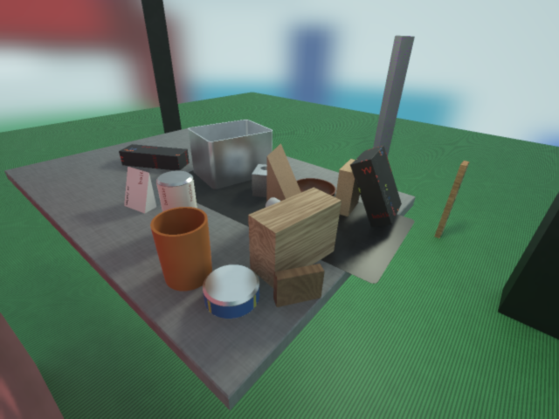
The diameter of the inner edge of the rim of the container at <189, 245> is 3.0 in.
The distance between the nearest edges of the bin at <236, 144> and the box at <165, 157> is 1.7 in.
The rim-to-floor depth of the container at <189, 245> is 4.2 in.
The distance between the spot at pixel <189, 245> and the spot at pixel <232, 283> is 3.3 in.
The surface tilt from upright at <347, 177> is 0 deg.
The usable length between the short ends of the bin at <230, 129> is 7.4 in.
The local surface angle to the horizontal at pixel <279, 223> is 0 deg.
